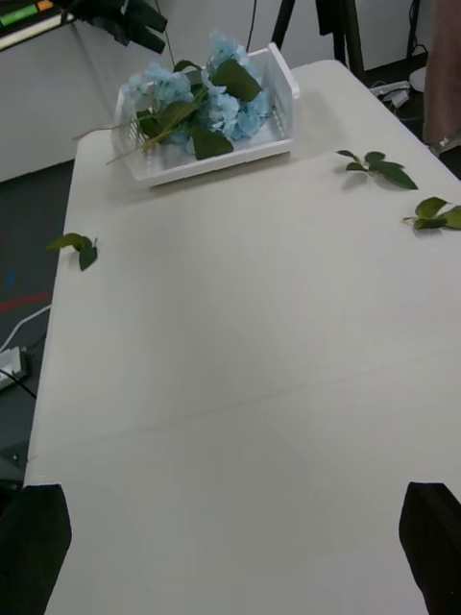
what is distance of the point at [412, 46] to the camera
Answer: 230 cm
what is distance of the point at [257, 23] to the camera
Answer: 207 cm
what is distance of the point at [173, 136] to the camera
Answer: 85 cm
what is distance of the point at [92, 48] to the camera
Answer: 205 cm
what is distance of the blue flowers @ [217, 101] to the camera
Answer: 74 cm
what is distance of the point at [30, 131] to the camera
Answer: 234 cm
